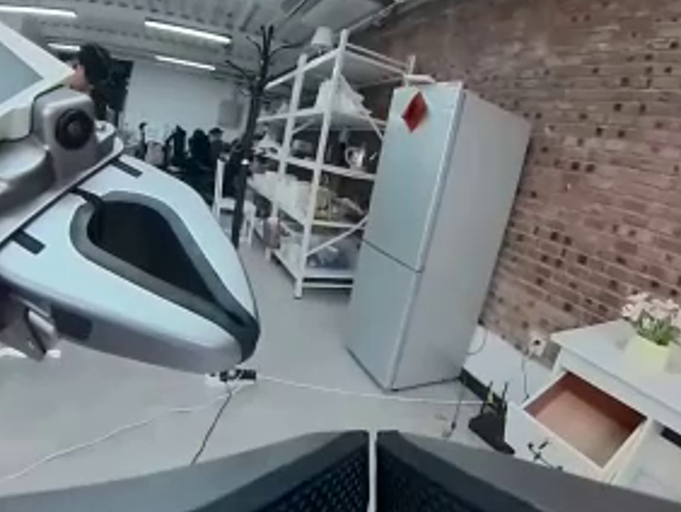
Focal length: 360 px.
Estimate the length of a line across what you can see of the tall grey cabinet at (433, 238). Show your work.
True size ≈ 72.2 cm
Edges: (364, 223), (496, 253)
Apparent size = √((496 − 364)² + (253 − 223)²) = 135 px
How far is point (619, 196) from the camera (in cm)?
144.0
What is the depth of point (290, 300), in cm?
266.8
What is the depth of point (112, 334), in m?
0.112
